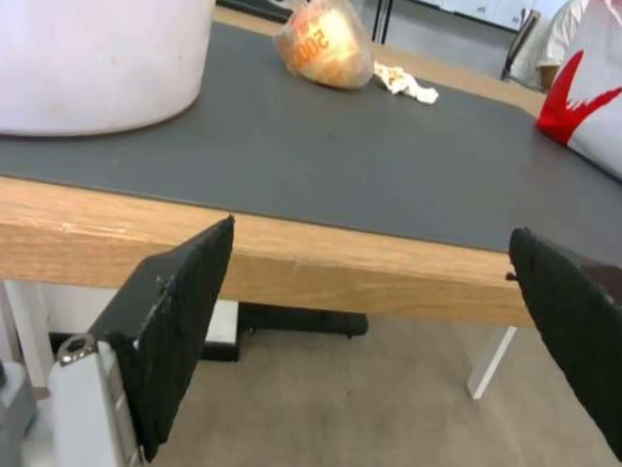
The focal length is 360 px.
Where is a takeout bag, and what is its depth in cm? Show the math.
Position in the image: (322, 44)
Opposite edges: (274, 42), (352, 7)
Span in the image = √((352 − 274)² + (42 − 7)²) = 85 px
Physical span ≈ 8.5 cm
Depth = focal length × physical span ÷ span in the image = 360 × 8.5 ÷ 85 = 36.0 cm
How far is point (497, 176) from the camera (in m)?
0.31
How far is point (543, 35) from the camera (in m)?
1.99
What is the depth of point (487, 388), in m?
1.32
